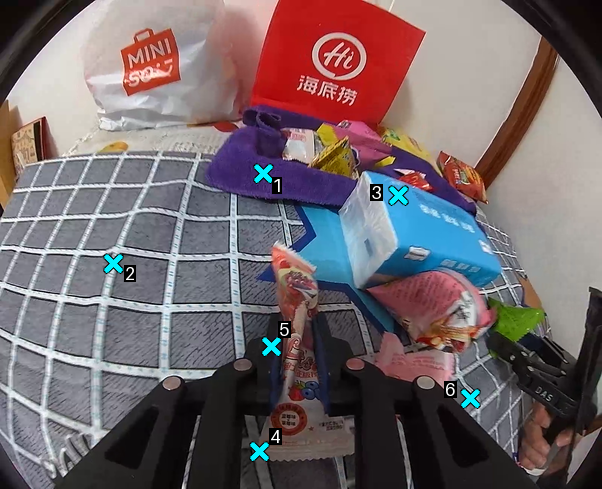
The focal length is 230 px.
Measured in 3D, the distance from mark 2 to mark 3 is eight inches.
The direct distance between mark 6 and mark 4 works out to six inches.
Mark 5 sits three inches from the camera.
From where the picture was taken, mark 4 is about three inches away.
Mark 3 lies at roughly six inches from the camera.
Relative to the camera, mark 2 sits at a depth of five inches.
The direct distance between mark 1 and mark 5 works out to six inches.
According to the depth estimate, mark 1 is seven inches from the camera.
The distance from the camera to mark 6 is five inches.
